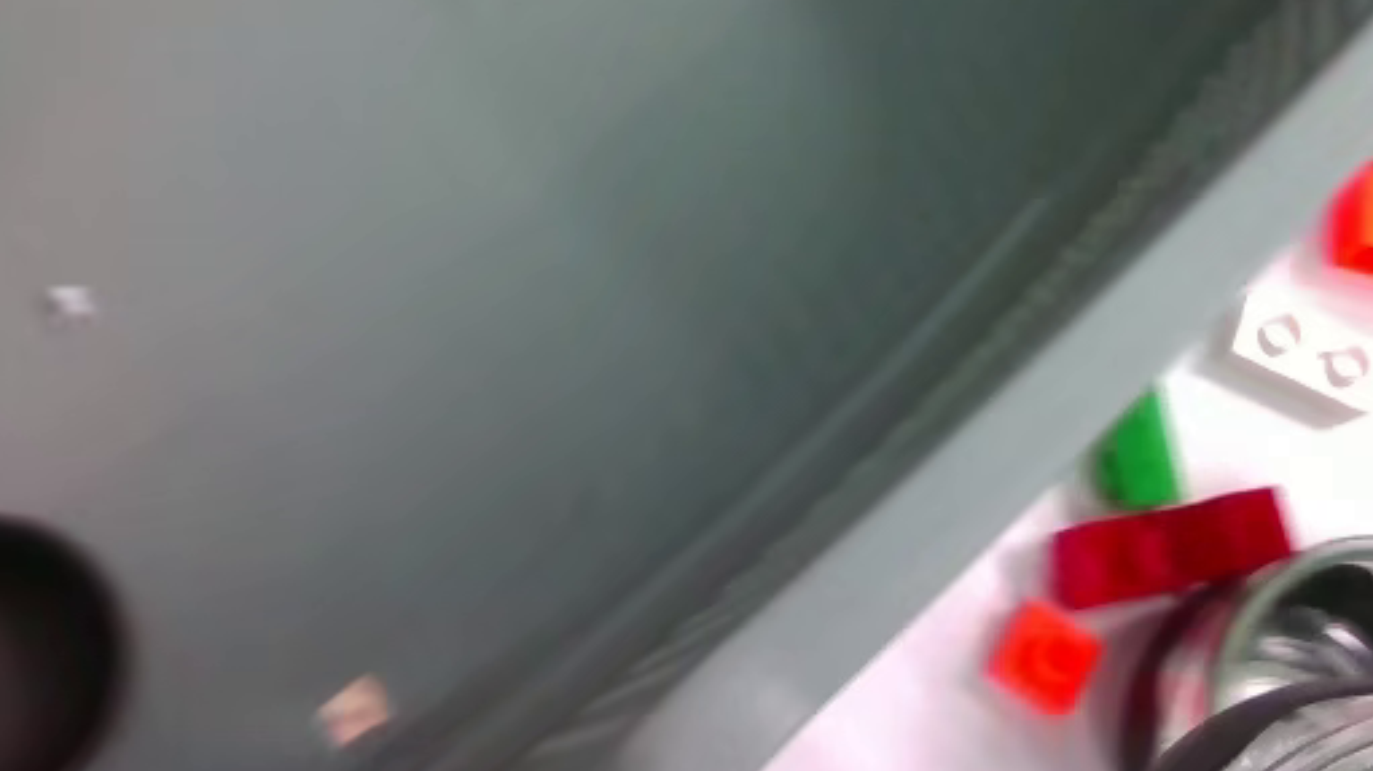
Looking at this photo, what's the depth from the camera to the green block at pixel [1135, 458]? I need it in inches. Looks like 13.1 in.
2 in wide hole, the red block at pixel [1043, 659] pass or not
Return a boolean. True
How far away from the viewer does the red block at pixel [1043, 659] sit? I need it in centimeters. Maybe 31.6 cm.
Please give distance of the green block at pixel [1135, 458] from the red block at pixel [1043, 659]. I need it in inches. Approximately 1.8 in.
